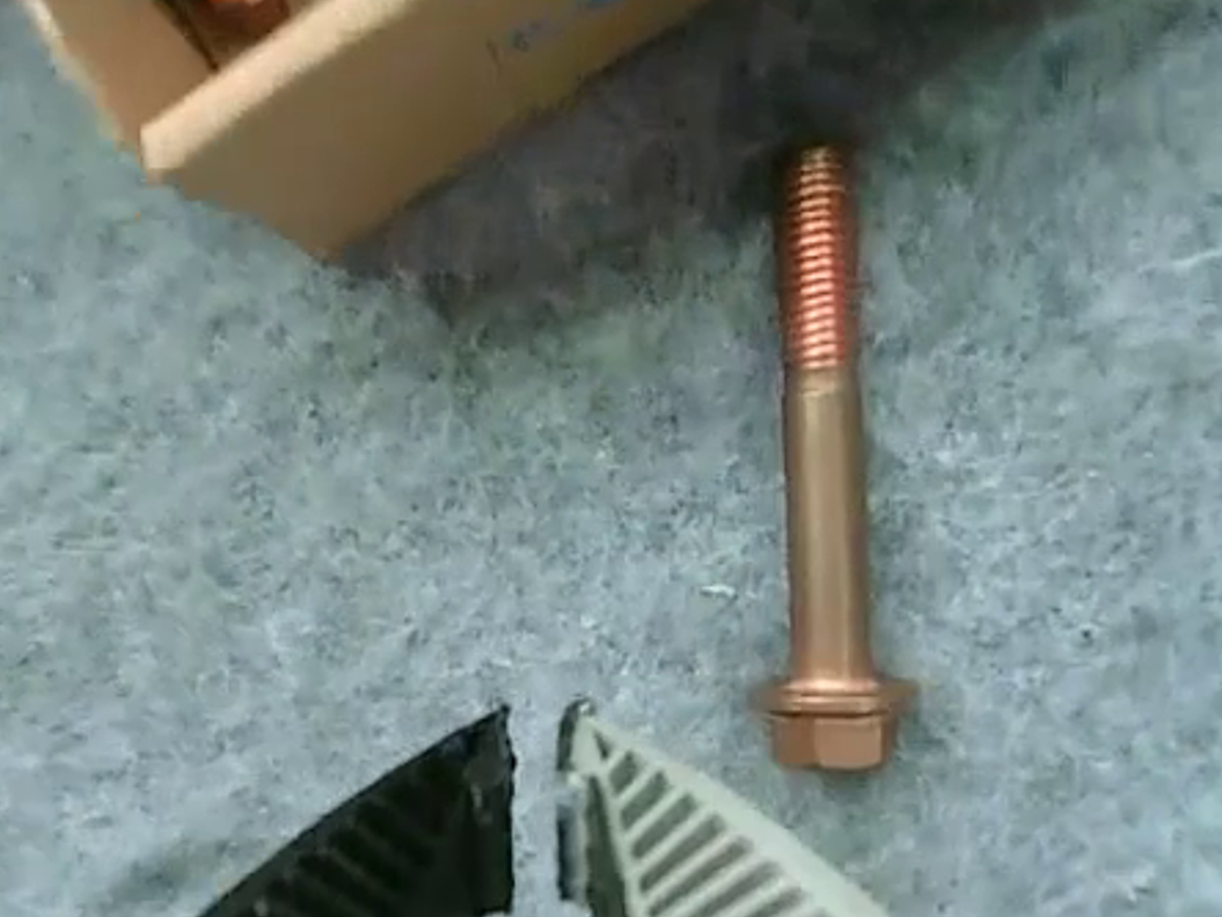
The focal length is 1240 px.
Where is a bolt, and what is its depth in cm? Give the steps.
Pixel: (818, 452)
Edges: (833, 769), (850, 175)
Size in pixels = √((850 − 833)² + (769 − 175)²) = 594 px
Real size ≈ 7.4 cm
Depth = focal length × real size ÷ size in pixels = 1240 × 7.4 ÷ 594 = 15.4 cm
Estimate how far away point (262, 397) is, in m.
0.167
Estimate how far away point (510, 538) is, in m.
0.163
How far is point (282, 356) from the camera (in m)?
0.166
